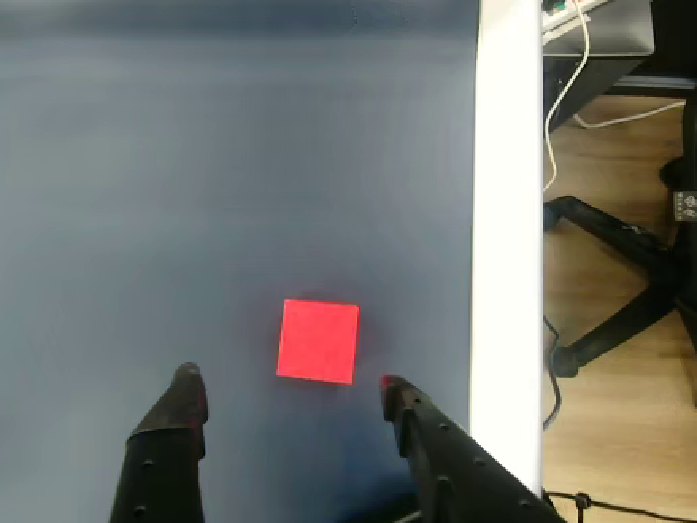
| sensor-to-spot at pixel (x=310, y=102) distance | 23 cm |
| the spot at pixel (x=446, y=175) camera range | 23 cm |
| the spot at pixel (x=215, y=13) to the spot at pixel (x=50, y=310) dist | 21 cm |
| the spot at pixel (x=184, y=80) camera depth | 23 cm |
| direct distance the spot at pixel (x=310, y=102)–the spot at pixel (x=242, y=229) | 9 cm |
